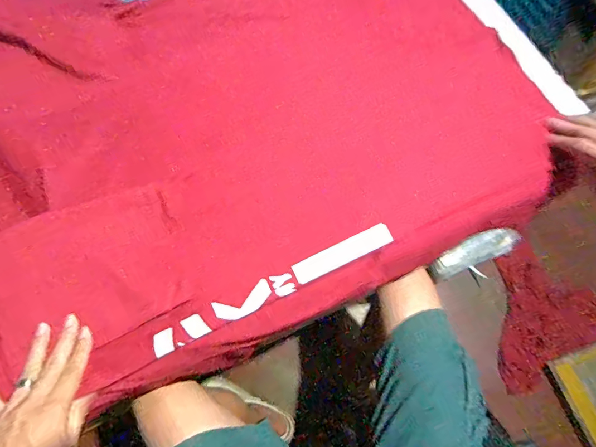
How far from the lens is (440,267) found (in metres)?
1.129

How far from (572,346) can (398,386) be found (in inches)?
32.47

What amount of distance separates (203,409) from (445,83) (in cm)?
67.3

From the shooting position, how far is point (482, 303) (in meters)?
1.165

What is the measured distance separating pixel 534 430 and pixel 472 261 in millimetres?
525

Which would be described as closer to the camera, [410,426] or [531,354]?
[410,426]

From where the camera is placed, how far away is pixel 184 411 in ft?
2.002

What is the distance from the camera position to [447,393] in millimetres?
588

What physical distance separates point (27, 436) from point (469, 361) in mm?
580

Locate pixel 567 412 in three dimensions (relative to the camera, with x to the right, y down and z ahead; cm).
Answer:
(76.9, 53.7, 105.6)

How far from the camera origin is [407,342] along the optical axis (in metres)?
0.642

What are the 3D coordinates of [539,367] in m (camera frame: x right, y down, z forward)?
(0.704, 0.420, 1.084)

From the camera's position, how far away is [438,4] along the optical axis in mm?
604

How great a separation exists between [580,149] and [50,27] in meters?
0.767

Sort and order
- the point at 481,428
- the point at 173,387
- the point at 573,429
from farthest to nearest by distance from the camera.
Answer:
1. the point at 573,429
2. the point at 173,387
3. the point at 481,428

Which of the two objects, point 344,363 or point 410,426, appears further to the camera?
point 344,363

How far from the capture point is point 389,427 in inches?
24.18

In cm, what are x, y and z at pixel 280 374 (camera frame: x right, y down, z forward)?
(-5.1, 44.6, 112.7)

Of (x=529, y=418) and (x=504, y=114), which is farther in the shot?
(x=529, y=418)

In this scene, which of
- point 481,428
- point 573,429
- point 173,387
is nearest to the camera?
point 481,428

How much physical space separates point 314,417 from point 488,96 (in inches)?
23.64

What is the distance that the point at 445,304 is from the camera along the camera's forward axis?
4.020 feet

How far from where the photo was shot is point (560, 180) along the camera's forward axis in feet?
1.781
